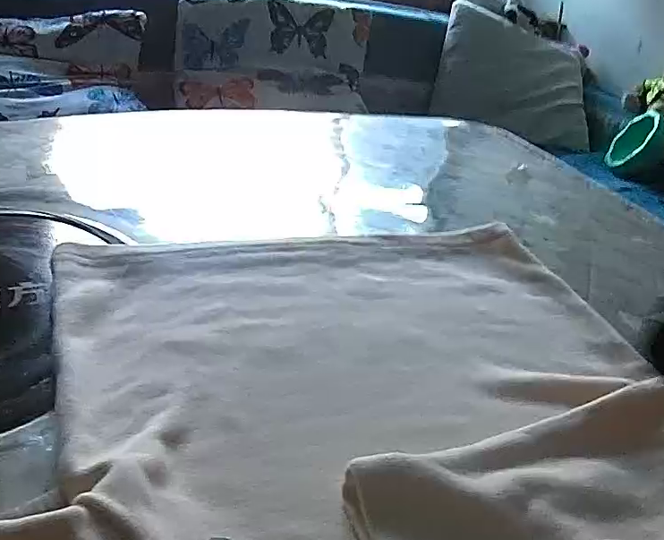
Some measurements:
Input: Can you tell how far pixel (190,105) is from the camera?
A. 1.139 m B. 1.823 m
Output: B. 1.823 m
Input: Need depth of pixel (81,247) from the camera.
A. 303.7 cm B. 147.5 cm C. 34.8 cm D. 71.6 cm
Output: C. 34.8 cm
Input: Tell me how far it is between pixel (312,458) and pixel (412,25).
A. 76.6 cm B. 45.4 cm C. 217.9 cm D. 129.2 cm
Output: C. 217.9 cm
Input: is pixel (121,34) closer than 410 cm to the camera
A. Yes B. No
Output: A. Yes
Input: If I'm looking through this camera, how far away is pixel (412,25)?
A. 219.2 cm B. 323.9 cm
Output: A. 219.2 cm
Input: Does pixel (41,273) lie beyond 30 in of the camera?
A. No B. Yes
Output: A. No
